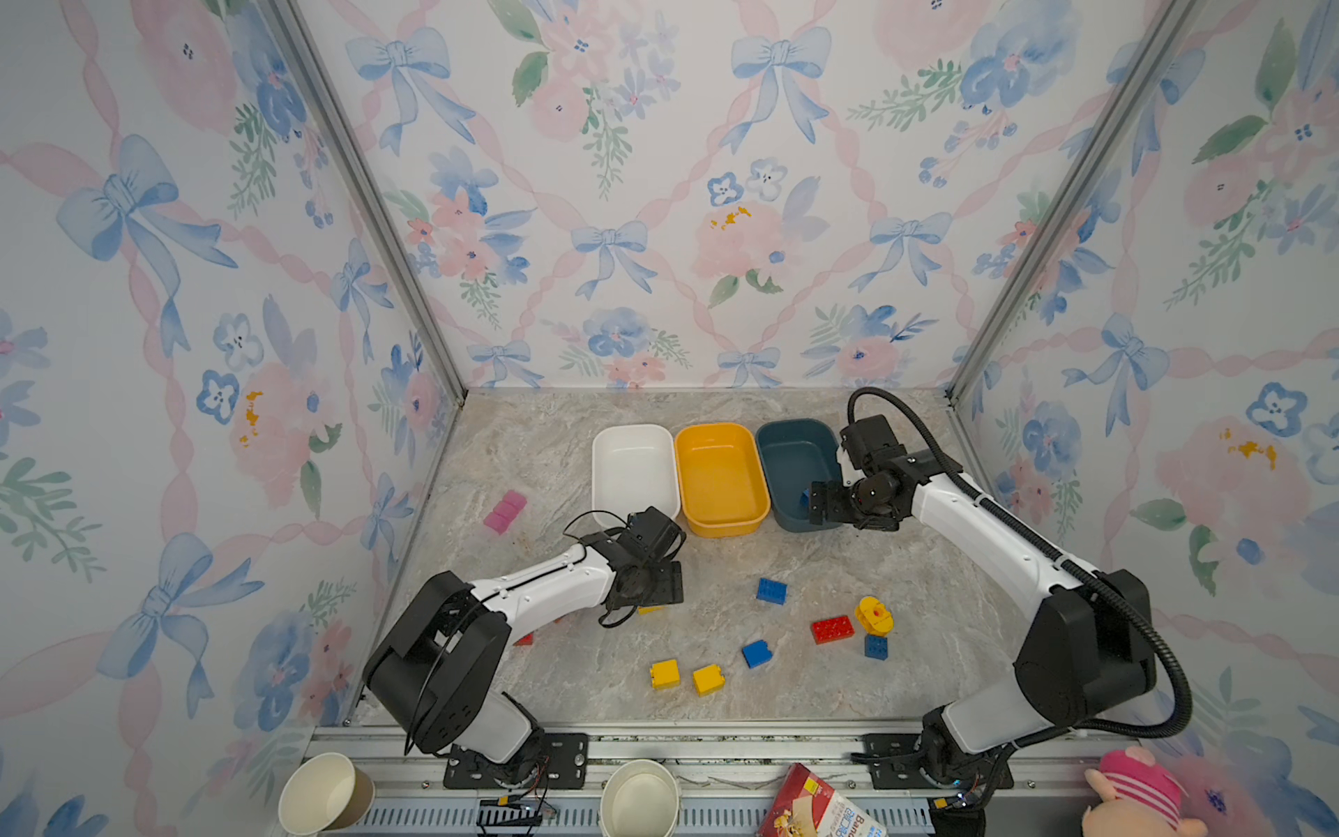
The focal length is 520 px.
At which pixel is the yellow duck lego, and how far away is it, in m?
(871, 613), 0.872 m
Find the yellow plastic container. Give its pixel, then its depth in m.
(725, 494), 1.038 m
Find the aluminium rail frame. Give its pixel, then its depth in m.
(722, 782), 0.741 m
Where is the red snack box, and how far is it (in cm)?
(805, 804), 69.2 cm
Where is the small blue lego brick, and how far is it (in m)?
(876, 646), 0.846 m
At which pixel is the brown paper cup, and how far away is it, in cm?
(346, 795), 65.2 cm
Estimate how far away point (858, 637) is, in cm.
87.5
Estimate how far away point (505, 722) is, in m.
0.60
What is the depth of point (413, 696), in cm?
44.1
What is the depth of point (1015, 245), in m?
0.99
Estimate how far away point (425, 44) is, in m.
0.75
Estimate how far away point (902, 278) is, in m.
1.04
